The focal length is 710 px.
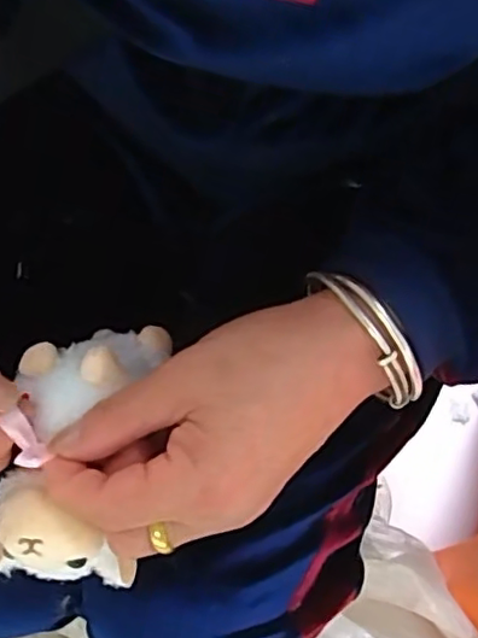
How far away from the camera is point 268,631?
312mm

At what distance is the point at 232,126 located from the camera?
36.4cm

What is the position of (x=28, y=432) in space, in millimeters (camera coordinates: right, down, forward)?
(-84, 47, 286)

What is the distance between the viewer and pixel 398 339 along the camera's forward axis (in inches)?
10.94

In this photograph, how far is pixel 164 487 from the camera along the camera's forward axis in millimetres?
259

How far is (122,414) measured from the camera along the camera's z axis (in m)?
0.280

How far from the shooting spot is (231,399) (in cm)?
26.5

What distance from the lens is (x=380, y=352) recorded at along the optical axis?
27.6cm

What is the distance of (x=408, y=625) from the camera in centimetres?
59.0

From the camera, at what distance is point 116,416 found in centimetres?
28.0

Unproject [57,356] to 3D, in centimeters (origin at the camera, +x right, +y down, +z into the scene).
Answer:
(-7.8, 1.8, 31.0)

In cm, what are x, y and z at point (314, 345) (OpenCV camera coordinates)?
(2.9, 1.2, 27.0)
